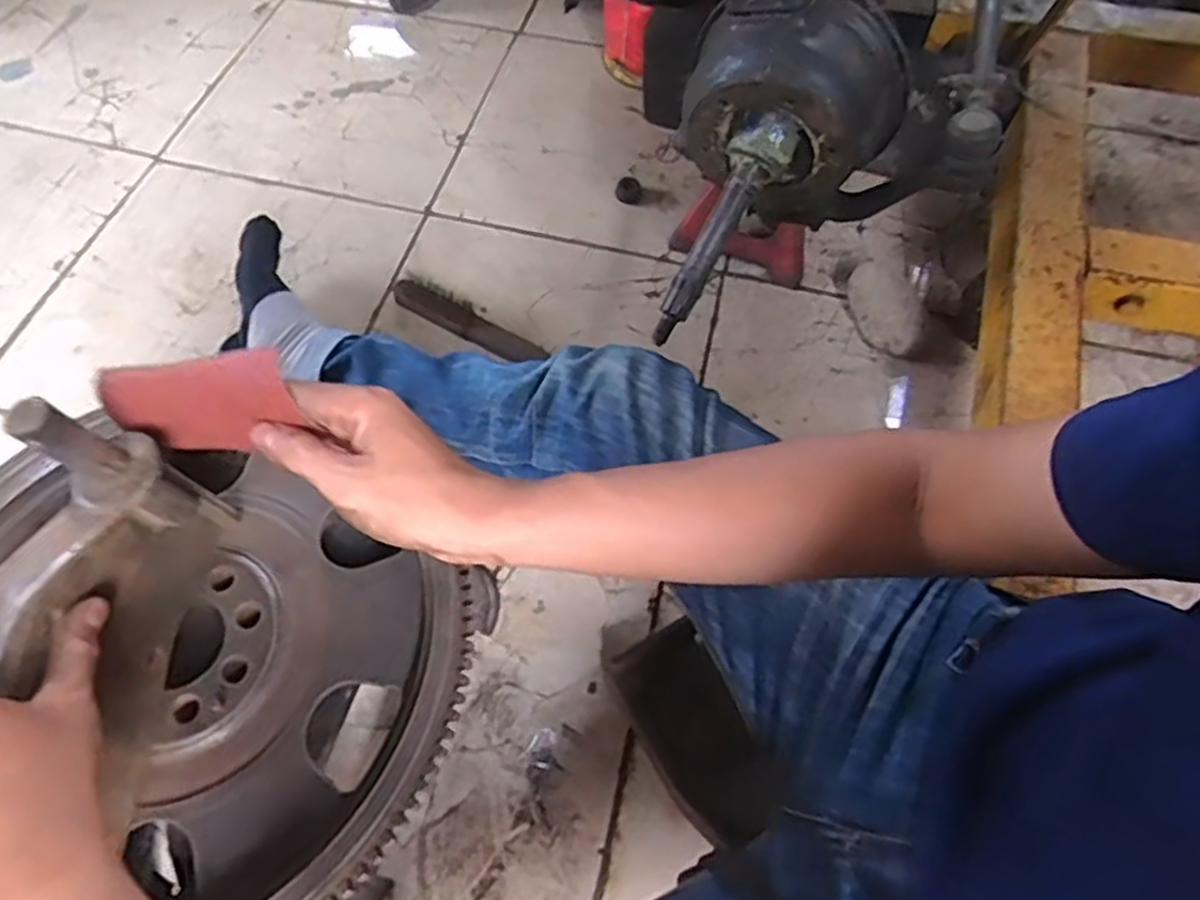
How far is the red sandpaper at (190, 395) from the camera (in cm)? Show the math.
Edges: (111, 419), (291, 394)
Actual size ≈ 9.0 cm
Size in pixels = √((291 - 111)² + (419 - 394)²) = 182 px
Focal length ≈ 780 px
Depth = focal length × actual size / size in pixels = 780 × 9.0 / 182 = 38.6 cm
